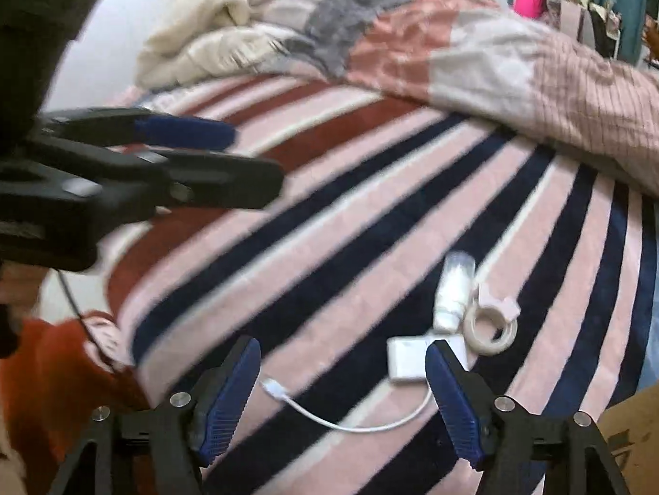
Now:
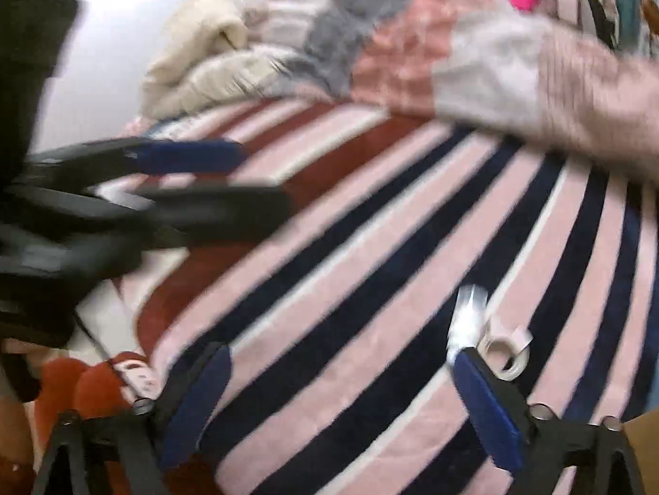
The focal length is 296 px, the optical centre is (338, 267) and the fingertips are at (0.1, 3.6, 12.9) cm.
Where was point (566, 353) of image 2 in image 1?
[555, 330]
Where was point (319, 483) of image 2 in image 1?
[293, 453]
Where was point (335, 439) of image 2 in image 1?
[312, 404]
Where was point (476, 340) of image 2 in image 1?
[464, 306]
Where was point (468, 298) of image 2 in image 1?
[456, 264]
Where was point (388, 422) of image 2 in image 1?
[370, 388]
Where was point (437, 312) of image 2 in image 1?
[424, 277]
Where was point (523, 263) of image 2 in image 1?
[512, 238]
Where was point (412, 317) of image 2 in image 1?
[398, 280]
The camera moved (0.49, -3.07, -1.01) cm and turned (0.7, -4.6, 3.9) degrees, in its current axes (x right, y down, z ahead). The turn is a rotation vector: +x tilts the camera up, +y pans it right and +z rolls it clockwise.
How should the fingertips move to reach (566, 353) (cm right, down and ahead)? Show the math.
In image 1: (555, 330)
Lens distortion: too large to triangulate
Estimated depth ≈ 17.9 cm
Right of the camera ≈ 18.5 cm
Down from the camera ≈ 7.0 cm
From the fingertips = (right, down, depth) − fingertips = (18.5, 7.0, 17.9) − (0.1, 3.6, 12.9) = (18.4, 3.4, 5.0) cm
Is that point where the fingertips would close? no
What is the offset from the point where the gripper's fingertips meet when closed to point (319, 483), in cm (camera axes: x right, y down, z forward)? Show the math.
In image 1: (293, 453)
Lens distortion: too large to triangulate
Estimated depth ≈ 16.3 cm
Right of the camera ≈ -1.3 cm
Down from the camera ≈ 14.8 cm
From the fingertips = (right, down, depth) − fingertips = (-1.3, 14.8, 16.3) − (0.1, 3.6, 12.9) = (-1.4, 11.2, 3.4) cm
Is that point where the fingertips would close? no
